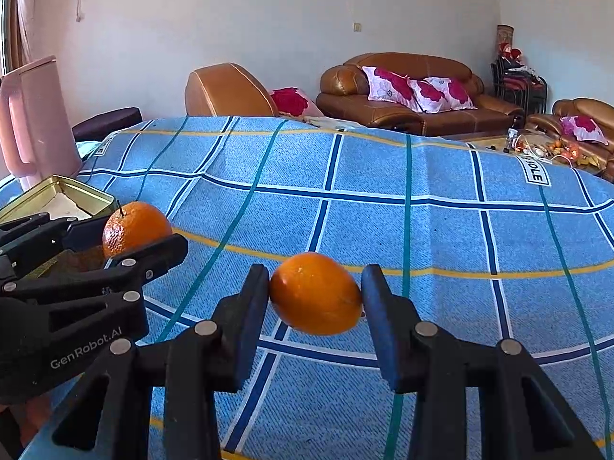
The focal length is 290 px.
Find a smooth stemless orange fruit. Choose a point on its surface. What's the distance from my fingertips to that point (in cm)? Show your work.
Where the fingertips would meet: at (315, 277), depth ≈ 12.9 cm
Smooth stemless orange fruit: at (316, 297), depth ≈ 10.9 cm
Forward = object depth - fingertip depth = 10.9 - 12.9 = -2.0 cm
Right of the fingertips ≈ 0.0 cm
Down from the fingertips ≈ 0.3 cm
Total distance = sqrt(forward^2 + right^2 + down^2) = sqrt((-2.0)^2 + 0.0^2 + 0.3^2) = 2.0 cm
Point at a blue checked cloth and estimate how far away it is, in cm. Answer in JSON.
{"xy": [557, 263], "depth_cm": 18.7}
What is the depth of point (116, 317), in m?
0.080
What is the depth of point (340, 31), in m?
2.443
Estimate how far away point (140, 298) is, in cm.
9.2
